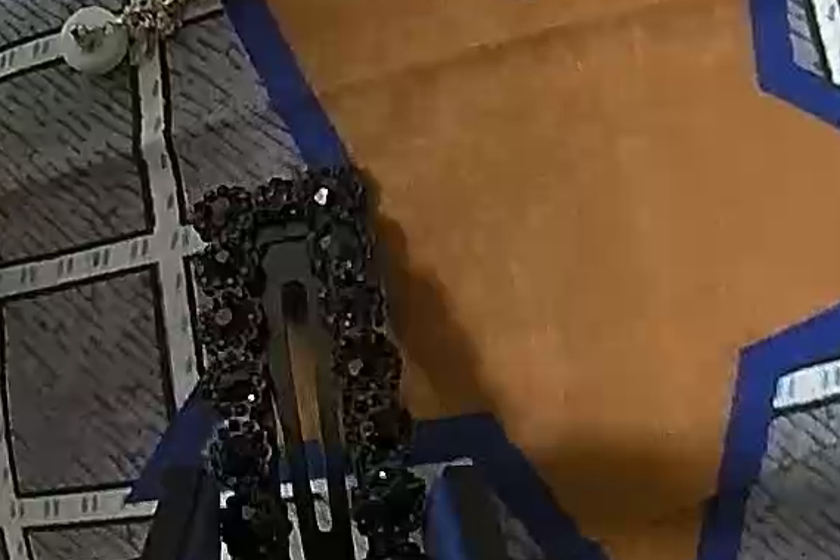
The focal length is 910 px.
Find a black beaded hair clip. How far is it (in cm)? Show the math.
Location: (288, 324)
Edges: (207, 454), (408, 417)
Size in the image = sqrt((408 - 207)**2 + (454 - 417)**2) = 204 px
Actual size ~ 2.9 cm
Distance = focal length * actual size / size in the image = 910 * 2.9 / 204 = 12.9 cm
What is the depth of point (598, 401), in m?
0.135
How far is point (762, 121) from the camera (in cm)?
13.1
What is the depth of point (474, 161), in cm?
14.3
